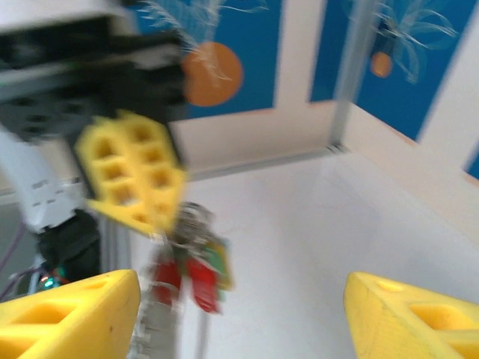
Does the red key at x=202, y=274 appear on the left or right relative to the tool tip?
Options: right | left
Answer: left
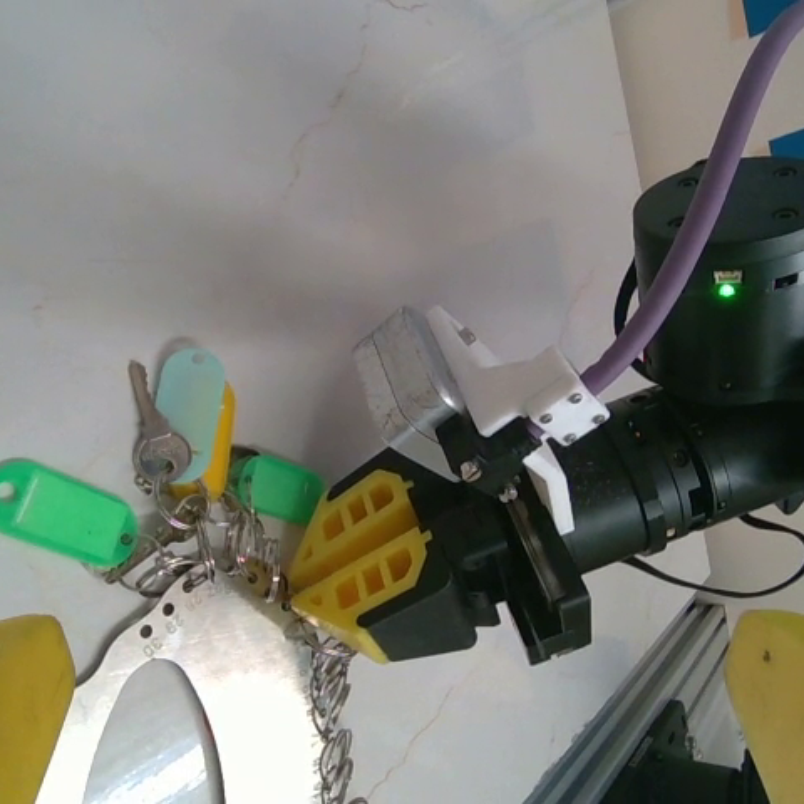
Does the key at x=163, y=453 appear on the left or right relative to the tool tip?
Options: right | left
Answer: left
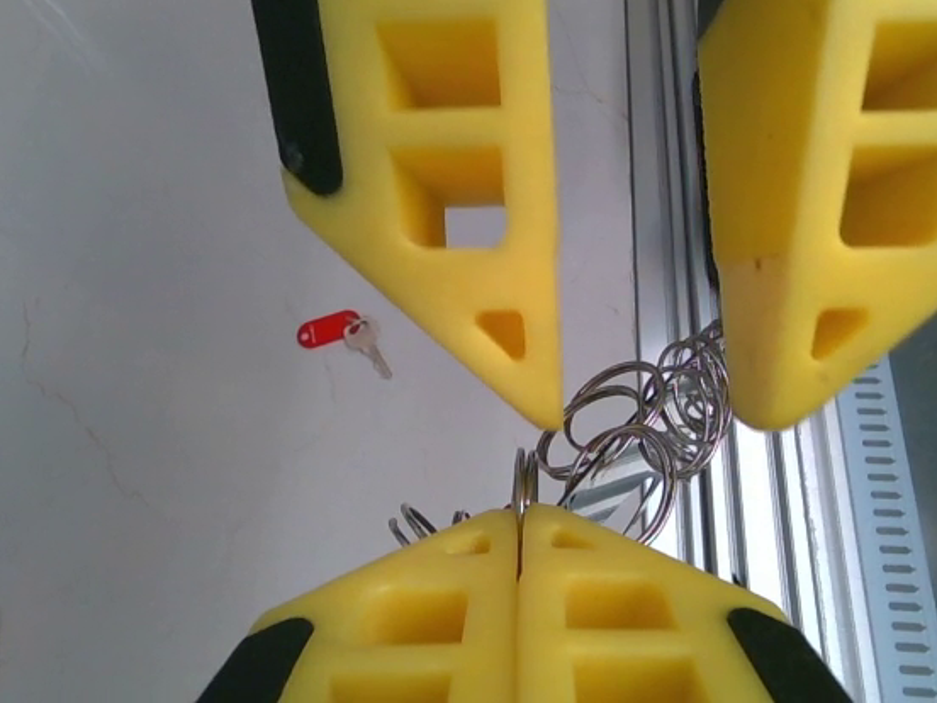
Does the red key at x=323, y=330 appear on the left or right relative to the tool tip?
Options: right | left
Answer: left
